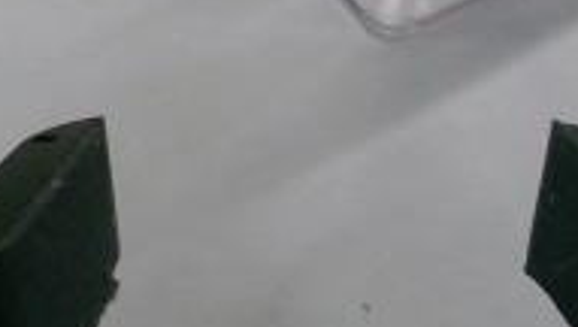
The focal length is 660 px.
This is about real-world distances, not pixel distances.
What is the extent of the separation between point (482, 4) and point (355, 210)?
0.080 meters

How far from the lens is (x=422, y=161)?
6.50 inches

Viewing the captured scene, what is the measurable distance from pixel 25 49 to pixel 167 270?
77 millimetres

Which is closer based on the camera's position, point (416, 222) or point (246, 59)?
point (416, 222)

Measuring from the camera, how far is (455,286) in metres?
0.147

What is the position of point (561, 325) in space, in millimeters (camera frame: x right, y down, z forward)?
(60, 36, 143)

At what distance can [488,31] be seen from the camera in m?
0.190

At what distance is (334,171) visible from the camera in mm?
162

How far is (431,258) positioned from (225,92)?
2.67 inches

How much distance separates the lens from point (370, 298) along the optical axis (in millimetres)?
145

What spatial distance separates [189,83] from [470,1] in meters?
0.085

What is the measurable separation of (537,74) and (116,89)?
113 millimetres

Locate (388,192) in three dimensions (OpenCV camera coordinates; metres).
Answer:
(0.024, 0.007, 0.160)

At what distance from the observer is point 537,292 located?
14.7 centimetres

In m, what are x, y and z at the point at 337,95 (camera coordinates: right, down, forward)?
(0.013, -0.017, 0.175)

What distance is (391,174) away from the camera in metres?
0.163

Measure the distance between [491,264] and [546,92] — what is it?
5.5cm

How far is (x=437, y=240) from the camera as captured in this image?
0.504 feet

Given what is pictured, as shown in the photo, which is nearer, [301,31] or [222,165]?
[222,165]

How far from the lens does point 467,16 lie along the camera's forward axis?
0.192m

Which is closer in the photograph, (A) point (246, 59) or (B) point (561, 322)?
(B) point (561, 322)
